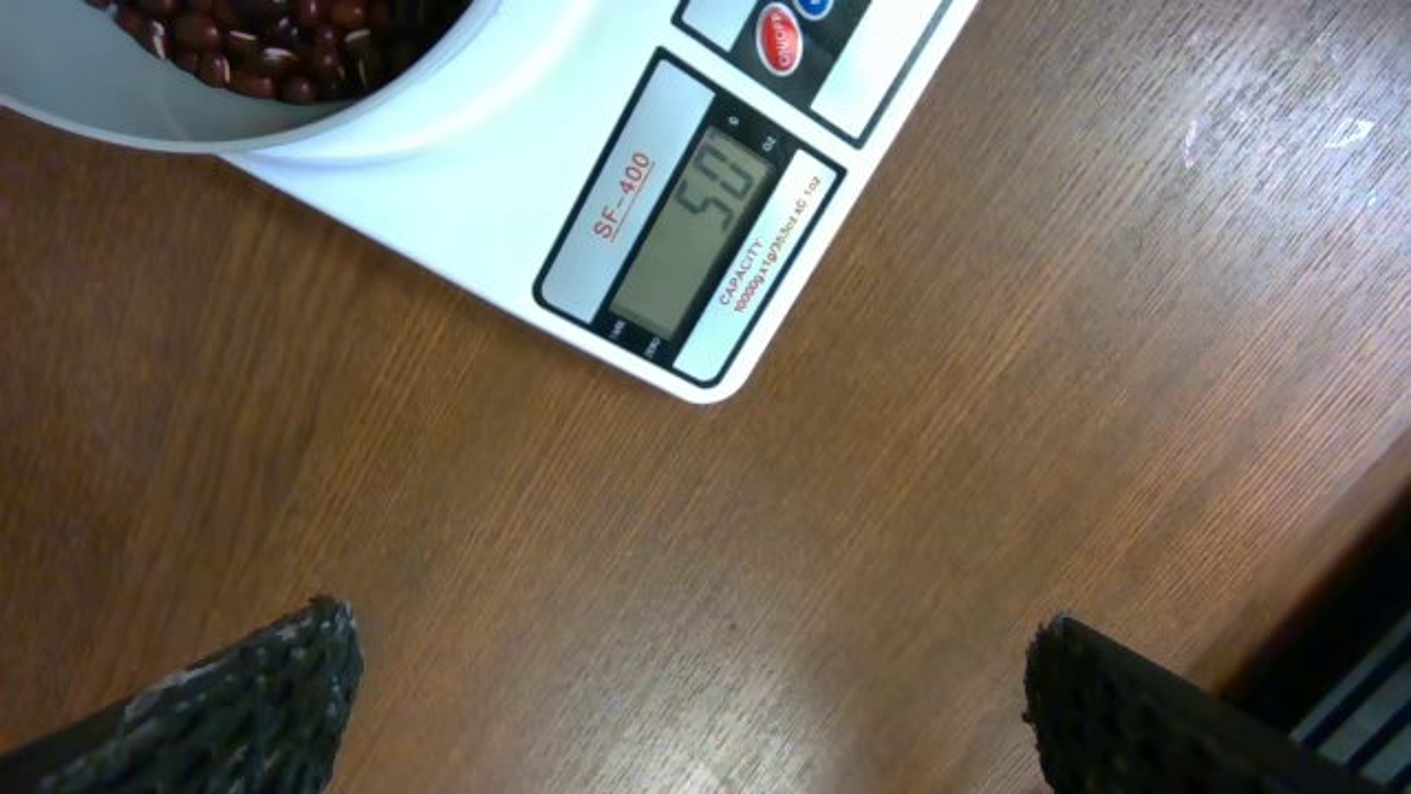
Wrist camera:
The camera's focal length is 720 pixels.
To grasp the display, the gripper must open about 18 millimeters.
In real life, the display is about 52 millimeters long.
